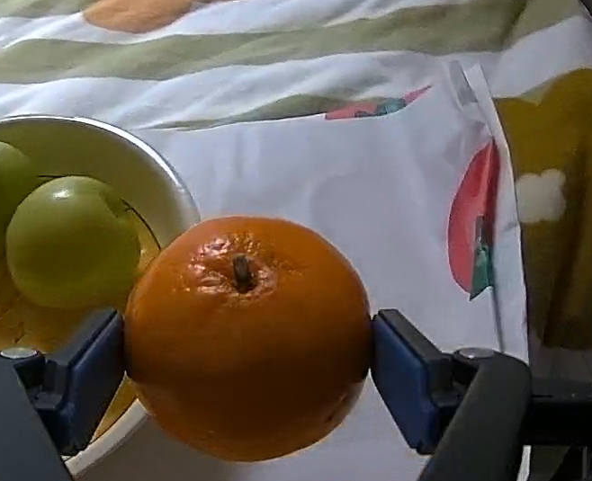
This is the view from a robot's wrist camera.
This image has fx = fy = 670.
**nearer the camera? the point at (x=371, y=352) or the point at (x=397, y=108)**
The point at (x=371, y=352)

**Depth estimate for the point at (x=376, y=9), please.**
698 mm

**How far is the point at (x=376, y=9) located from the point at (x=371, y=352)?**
632 mm

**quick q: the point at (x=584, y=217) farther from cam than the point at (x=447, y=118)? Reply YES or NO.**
YES

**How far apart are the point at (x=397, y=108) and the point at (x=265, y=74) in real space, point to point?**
332 mm

